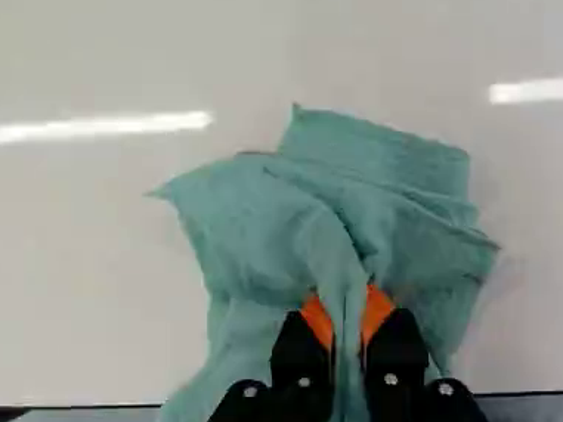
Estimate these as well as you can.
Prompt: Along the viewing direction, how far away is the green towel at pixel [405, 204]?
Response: 16.6cm.

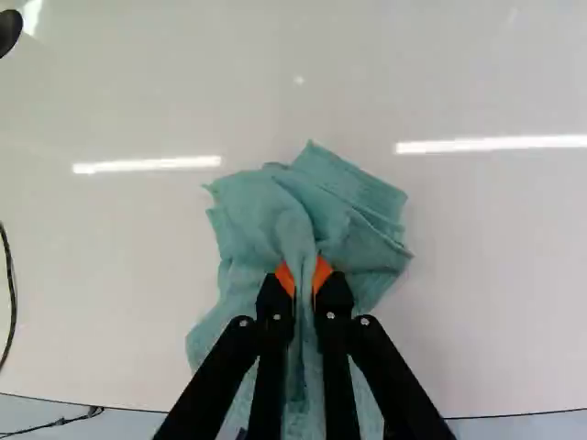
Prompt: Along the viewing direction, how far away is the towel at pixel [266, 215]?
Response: 17.5cm.

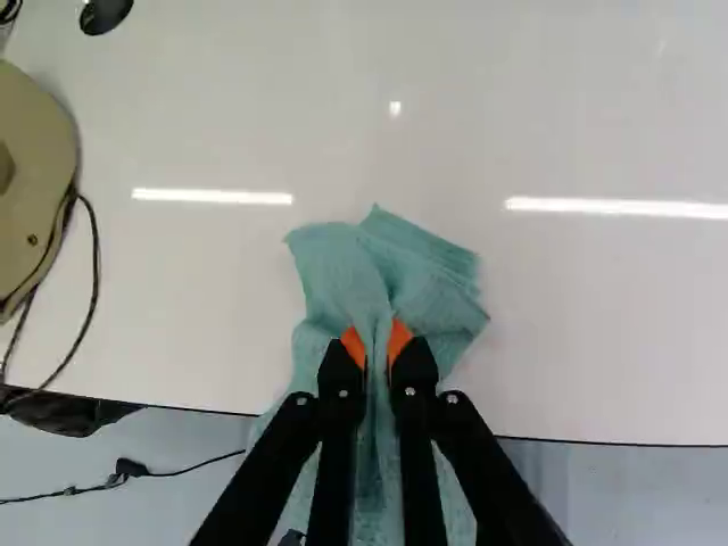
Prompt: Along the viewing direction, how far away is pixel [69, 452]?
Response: 108.2cm.

